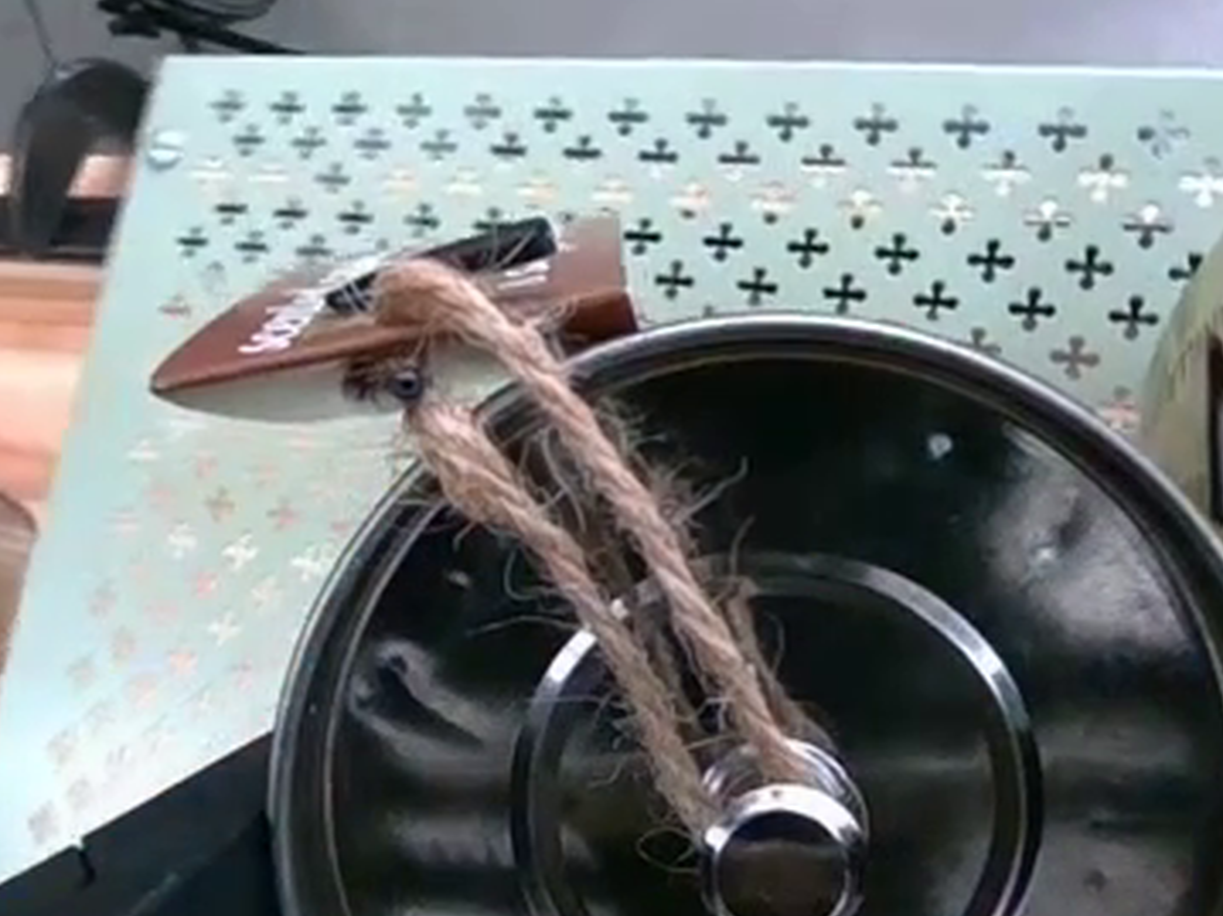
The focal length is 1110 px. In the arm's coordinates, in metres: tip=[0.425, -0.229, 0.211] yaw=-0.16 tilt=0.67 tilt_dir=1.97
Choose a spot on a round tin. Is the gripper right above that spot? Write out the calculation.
Round tin: at (788, 788)
Spot straight below the gripper: (790, 745)
Error right in the picture ≈ 0.008 m
Error up in the picture ≈ -0.004 m
Picture right, in the arm's axes = (cos(yaw), sin(yaw)) = (cos(-0.16), sin(-0.16)) = (0.987, -0.159)
Picture up, in the arm's axes = (-sin(yaw), cos(yaw)) = (0.159, 0.987)
Move = error right * picture right + error up * picture up = 0.008 * (0.987, -0.159) + (-0.004) * (0.159, 0.987) = (0.007, -0.005) m
Goal = tip + move = (0.425, -0.229) + (0.007, -0.005) = (0.432, -0.234) m
Length of the move = sqrt(0.007^2 + (-0.005)^2) = 0.009 m
Lined up (within 0.02 m)? 0.009 < 0.02, so yes
